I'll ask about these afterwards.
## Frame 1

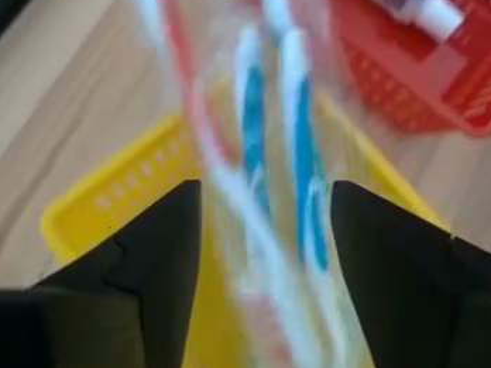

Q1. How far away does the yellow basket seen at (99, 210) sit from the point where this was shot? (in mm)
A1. 170 millimeters

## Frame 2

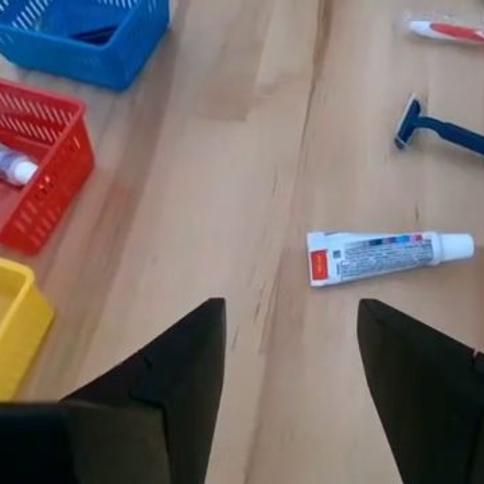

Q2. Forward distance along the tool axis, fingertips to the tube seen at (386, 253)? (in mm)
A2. 155 millimeters

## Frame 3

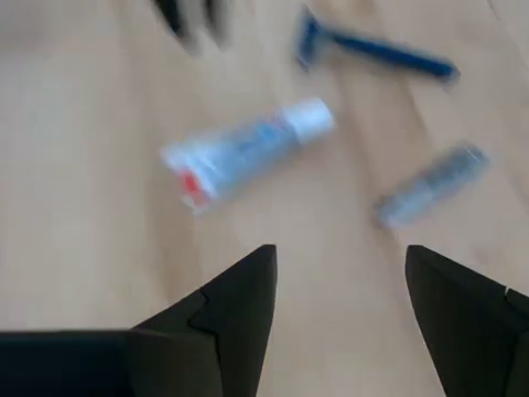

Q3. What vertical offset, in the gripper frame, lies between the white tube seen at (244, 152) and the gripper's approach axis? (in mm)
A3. 11 millimeters up

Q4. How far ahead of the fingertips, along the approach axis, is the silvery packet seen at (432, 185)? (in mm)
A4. 123 millimeters

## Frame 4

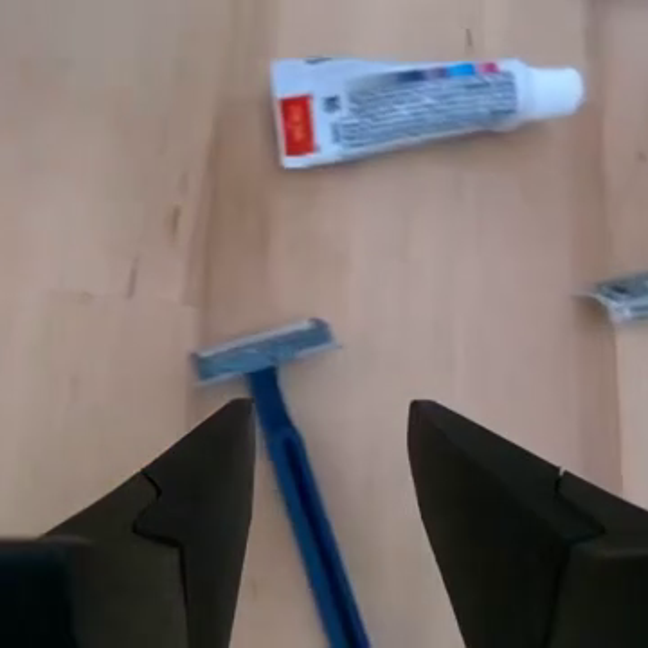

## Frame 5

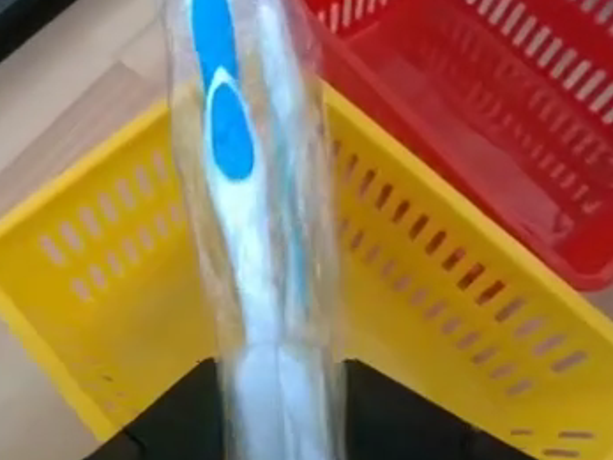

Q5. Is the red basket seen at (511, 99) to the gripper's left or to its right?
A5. Right

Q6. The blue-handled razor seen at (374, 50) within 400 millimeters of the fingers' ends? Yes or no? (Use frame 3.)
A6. Yes

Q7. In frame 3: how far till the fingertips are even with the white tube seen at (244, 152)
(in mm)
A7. 110 millimeters

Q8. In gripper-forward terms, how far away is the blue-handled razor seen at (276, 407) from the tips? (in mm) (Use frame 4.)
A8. 58 millimeters

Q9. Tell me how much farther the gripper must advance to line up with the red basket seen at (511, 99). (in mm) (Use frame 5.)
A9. 154 millimeters

